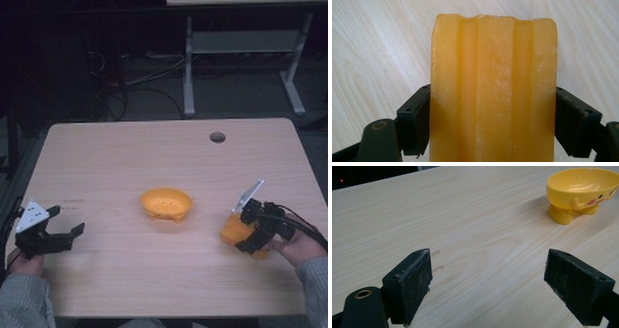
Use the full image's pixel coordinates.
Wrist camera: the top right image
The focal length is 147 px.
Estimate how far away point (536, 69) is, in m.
0.077
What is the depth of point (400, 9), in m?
0.135
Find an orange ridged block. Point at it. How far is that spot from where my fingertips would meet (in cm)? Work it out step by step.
Where the fingertips would meet: at (486, 92), depth: about 11.2 cm
Orange ridged block: at (494, 88), depth: about 7.6 cm
Ahead = object depth - fingertip depth = 7.6 - 11.2 = -3.6 cm
Right of the fingertips: about 0.1 cm
Down from the fingertips: about -0.5 cm
Distance = sqrt(ahead^2 + right^2 + down^2) = sqrt((-3.6)^2 + 0.1^2 + (-0.5)^2) = 3.6 cm
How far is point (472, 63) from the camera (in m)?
0.077
